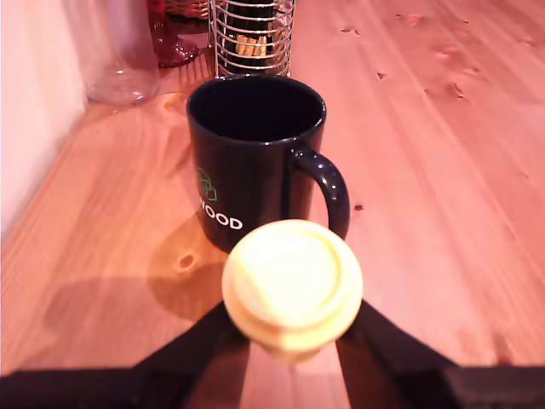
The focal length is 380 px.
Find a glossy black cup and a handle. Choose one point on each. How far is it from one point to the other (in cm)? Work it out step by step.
Glossy black cup: pixel (256, 125), depth ≈ 27.7 cm
Handle: pixel (311, 162), depth ≈ 21.0 cm
Difference in the image plane ≈ 4.8 cm
Depth difference = 27.7 - 21.0 = 6.7 cm
Distance = √(difference in the image plane² + depth difference²) = √(4.8² + 6.7²) = 8.2 cm
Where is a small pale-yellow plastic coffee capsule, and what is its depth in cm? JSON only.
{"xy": [292, 285], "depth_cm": 9.4}
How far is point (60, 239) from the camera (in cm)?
27.1
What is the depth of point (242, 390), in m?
0.20
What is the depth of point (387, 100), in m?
0.44
